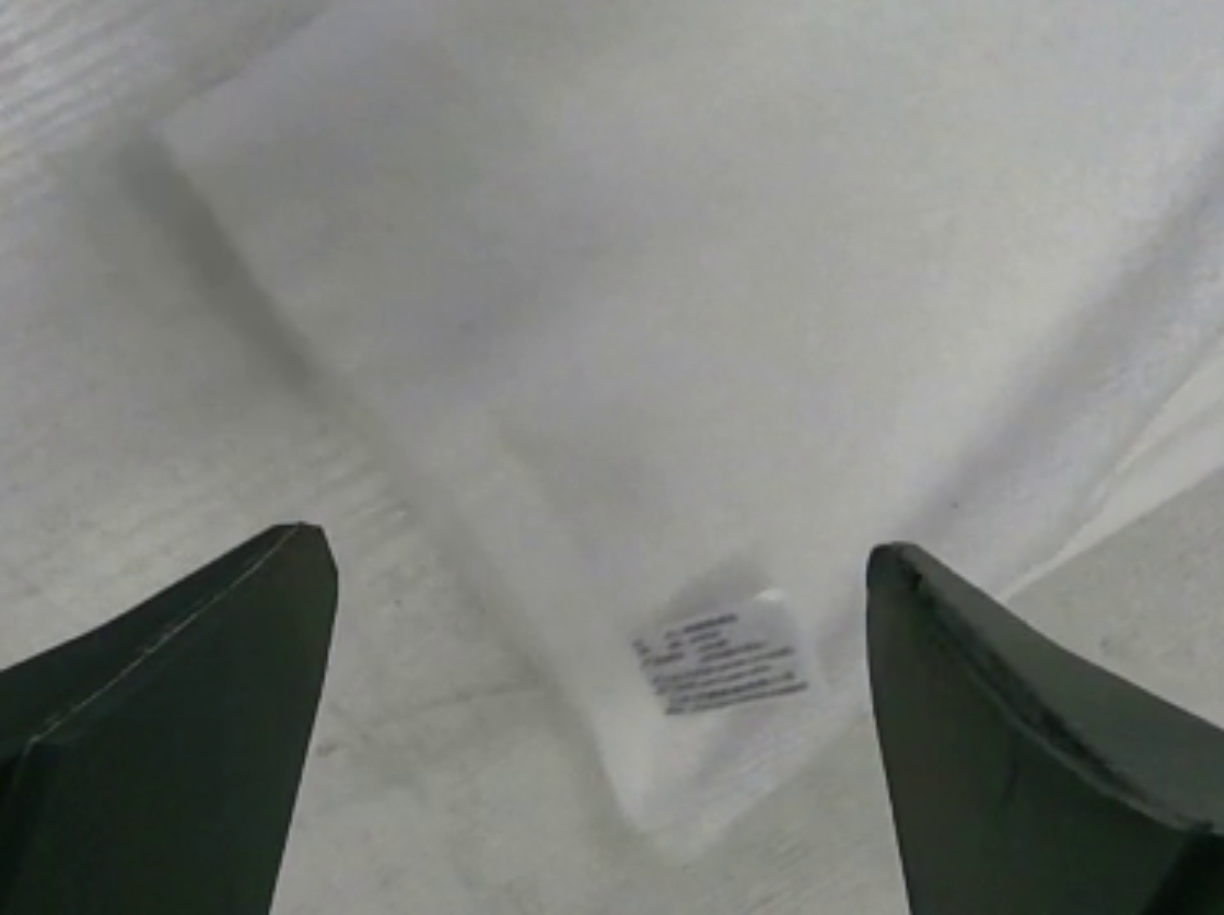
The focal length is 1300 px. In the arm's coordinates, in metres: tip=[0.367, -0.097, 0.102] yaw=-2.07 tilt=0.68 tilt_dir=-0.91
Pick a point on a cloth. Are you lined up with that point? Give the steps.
Cloth: at (910, 149)
Going straight down, the gripper lands at: (466, 388)
Offset right in the image ≈ 0.085 m
Offset up in the image ≈ 0.041 m
Image right, in the arm's axes = (cos(yaw), sin(yaw)) = (cos(-2.07), sin(-2.07)) = (-0.479, -0.878)
Image up, in the arm's axes = (-sin(yaw), cos(yaw)) = (0.878, -0.479)
Move = offset right × image right + offset up × image up = 0.085 × (-0.479, -0.878) + 0.041 × (0.878, -0.479) = (-0.005, -0.094) m
New position = tip + move = (0.367, -0.097) + (-0.005, -0.094) = (0.362, -0.191) m
Length of the move = √((-0.005)² + (-0.094)²) = 0.094 m
Lined up (within 0.02 m)? 0.094 ≥ 0.02, so no
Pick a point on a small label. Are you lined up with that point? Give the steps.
Small label: at (726, 657)
Going straight down, the gripper lands at: (466, 388)
Offset right in the image ≈ 0.052 m
Offset up in the image ≈ -0.060 m
Image right, in the arm's axes = (cos(yaw), sin(yaw)) = (cos(-2.07), sin(-2.07)) = (-0.479, -0.878)
Image up, in the arm's axes = (-sin(yaw), cos(yaw)) = (0.878, -0.479)
Move = offset right × image right + offset up × image up = 0.052 × (-0.479, -0.878) + (-0.060) × (0.878, -0.479) = (-0.078, -0.017) m
New position = tip + move = (0.367, -0.097) + (-0.078, -0.017) = (0.289, -0.114) m
Length of the move = √((-0.078)² + (-0.017)²) = 0.080 m
Lined up (within 0.02 m)? 0.080 ≥ 0.02, so no
